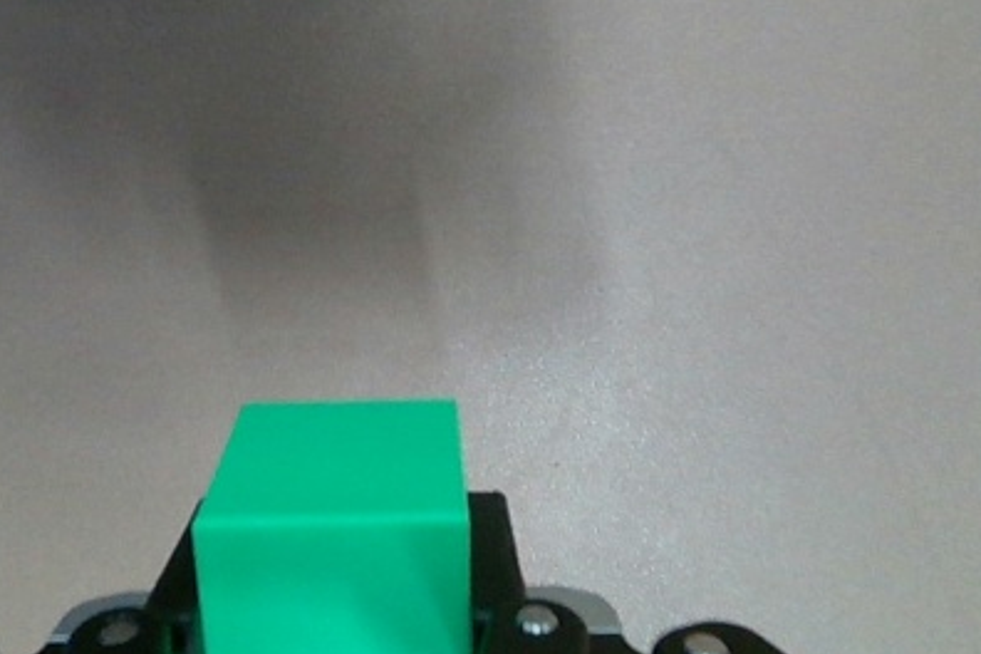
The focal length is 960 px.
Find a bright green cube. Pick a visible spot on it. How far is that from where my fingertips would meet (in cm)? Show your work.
Where the fingertips would meet: at (351, 543), depth ≈ 16.4 cm
Bright green cube: at (335, 514), depth ≈ 12.1 cm
Forward = object depth − fingertip depth = 12.1 − 16.4 = -4.3 cm
Right of the fingertips ≈ 0.1 cm
Down from the fingertips ≈ -1.9 cm
Total distance = √(forward² + right² + down²) = √((-4.3)² + 0.1² + (-1.9)²) = 4.7 cm
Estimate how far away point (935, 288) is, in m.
0.230
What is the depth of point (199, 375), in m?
0.239
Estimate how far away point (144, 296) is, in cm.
23.8
